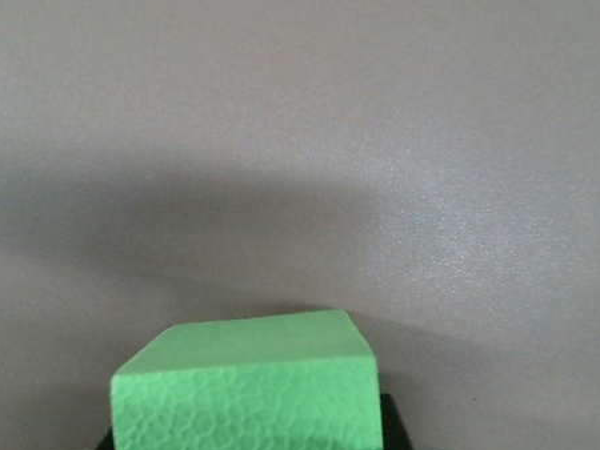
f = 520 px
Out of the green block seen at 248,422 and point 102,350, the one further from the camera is point 102,350.
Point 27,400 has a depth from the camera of 0.175 m.
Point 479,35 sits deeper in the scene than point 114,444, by 0.046 m.
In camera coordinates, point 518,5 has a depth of 0.170 m.
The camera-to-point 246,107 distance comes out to 0.172 m.
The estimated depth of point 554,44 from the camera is 0.169 m.
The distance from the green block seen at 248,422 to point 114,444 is 0.037 m.
